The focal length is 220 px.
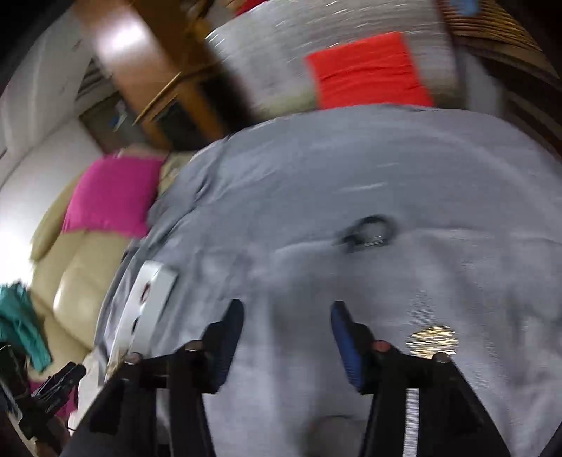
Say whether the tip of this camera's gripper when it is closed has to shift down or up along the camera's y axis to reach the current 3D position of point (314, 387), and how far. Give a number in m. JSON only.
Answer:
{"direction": "down", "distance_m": 0.106}

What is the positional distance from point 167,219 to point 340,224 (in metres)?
0.552

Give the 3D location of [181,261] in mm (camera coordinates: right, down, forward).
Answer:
(-237, 31, 453)

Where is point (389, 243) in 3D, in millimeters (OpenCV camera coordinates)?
(132, -5, 250)

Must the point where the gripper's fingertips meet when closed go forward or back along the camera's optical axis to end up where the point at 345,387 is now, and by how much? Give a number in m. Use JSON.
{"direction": "forward", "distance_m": 0.043}

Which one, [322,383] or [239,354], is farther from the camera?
[239,354]

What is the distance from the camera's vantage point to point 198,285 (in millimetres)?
368

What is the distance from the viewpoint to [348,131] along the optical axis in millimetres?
512

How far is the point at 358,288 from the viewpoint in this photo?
9.31 inches

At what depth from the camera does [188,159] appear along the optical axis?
84.4 cm

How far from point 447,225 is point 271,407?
0.305 metres

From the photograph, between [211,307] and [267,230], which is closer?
[211,307]

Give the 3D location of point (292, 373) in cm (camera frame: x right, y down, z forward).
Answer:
(0.9, 13.6, 20.6)

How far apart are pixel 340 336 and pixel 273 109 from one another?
1.086 m

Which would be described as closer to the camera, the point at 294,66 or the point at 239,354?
the point at 239,354

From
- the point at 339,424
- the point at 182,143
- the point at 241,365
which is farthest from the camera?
the point at 182,143

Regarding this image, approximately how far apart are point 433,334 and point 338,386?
10.7 cm

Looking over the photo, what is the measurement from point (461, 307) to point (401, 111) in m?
0.570

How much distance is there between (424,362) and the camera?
63mm

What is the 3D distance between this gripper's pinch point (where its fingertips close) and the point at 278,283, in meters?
0.172

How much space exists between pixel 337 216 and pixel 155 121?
1.084 m

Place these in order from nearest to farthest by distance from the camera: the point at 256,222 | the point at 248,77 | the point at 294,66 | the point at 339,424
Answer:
1. the point at 339,424
2. the point at 256,222
3. the point at 294,66
4. the point at 248,77

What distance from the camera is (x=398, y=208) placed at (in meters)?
0.276

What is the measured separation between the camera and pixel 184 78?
632mm

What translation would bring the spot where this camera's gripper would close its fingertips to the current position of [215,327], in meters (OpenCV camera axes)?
(-0.033, 0.000, -0.038)

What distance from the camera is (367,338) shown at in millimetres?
81

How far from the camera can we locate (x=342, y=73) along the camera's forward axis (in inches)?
22.53
